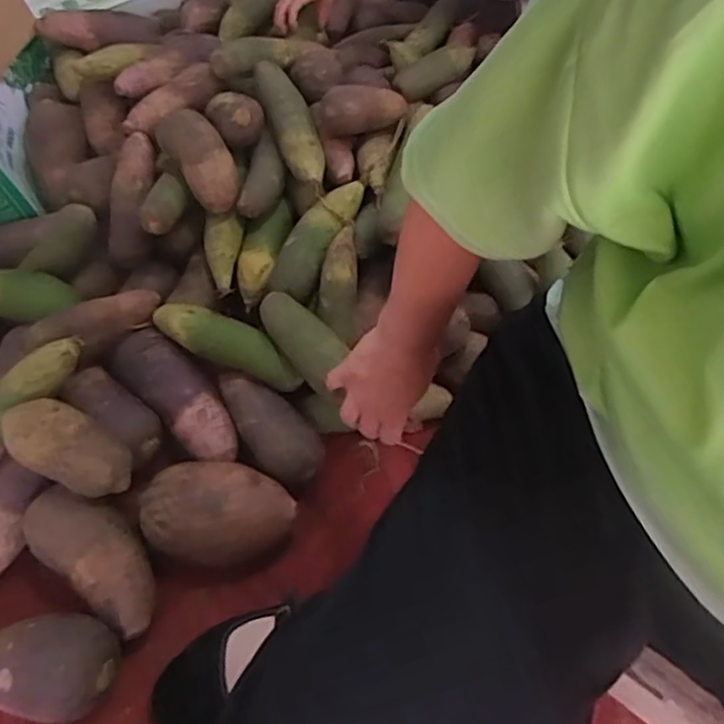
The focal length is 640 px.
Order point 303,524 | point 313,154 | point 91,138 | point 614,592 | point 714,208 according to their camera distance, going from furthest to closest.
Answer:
1. point 91,138
2. point 313,154
3. point 303,524
4. point 614,592
5. point 714,208

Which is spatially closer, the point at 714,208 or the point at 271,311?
the point at 714,208

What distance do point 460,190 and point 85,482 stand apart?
0.502 m

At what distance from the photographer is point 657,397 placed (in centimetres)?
25.5

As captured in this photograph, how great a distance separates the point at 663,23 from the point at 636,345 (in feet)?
0.402

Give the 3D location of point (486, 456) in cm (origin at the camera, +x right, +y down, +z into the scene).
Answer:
(7.6, 5.6, 40.8)

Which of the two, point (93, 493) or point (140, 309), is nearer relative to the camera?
point (93, 493)

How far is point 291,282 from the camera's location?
800 millimetres

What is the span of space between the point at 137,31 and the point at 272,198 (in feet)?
1.744

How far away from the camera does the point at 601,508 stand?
0.375 m

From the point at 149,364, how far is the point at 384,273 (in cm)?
31.7

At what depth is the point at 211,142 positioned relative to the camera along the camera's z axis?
0.783 m

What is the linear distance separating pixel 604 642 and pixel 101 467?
48.7cm

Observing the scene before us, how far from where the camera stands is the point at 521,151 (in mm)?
280

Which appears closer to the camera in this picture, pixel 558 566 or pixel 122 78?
pixel 558 566

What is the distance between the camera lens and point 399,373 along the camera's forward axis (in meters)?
0.565

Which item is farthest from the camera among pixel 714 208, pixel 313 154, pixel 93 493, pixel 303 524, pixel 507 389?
pixel 313 154

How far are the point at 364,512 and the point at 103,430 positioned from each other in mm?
297

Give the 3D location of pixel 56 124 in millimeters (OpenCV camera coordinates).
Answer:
(-451, -350, 880)

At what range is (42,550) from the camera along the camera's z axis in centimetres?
66.1

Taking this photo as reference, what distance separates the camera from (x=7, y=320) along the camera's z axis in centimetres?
81.8

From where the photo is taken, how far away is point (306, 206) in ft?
2.874

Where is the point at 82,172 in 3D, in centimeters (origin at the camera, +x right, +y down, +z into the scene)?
(-39.1, -26.5, 84.4)
